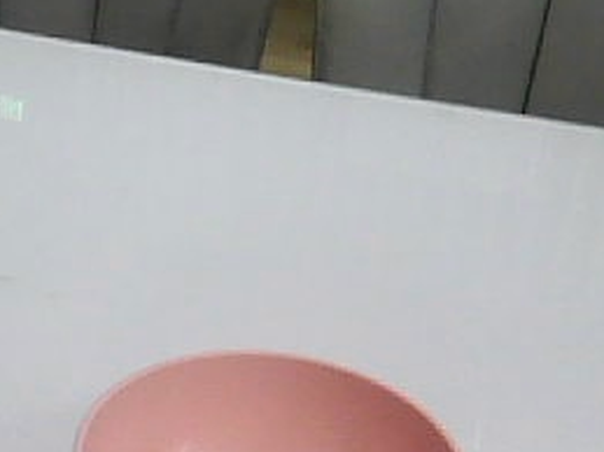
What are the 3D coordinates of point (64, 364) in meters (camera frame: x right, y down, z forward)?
(-0.110, 0.064, 0.521)

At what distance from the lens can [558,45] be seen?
1.29 meters

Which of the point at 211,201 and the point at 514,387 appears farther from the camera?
the point at 211,201

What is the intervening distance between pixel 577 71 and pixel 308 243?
0.70m

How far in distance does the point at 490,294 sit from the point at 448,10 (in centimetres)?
70.5

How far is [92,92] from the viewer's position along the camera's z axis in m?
0.85

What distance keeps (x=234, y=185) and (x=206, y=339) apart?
0.610 feet

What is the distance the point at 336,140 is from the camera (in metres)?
0.82

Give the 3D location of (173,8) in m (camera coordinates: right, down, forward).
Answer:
(-0.150, -0.253, 1.358)

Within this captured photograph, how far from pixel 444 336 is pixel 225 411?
0.581 feet

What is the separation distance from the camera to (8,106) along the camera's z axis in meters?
0.81

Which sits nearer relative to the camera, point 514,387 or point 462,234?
point 514,387

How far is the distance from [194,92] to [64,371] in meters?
0.40

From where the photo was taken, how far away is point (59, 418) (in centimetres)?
48.4

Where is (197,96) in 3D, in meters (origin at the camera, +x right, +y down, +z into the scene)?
(-0.079, -0.097, 0.868)

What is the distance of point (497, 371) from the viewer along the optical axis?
563 mm

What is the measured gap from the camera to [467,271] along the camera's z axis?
657 mm

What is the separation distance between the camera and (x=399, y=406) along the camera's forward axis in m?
0.43

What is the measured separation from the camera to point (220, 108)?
0.85 meters

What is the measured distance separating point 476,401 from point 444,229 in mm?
185
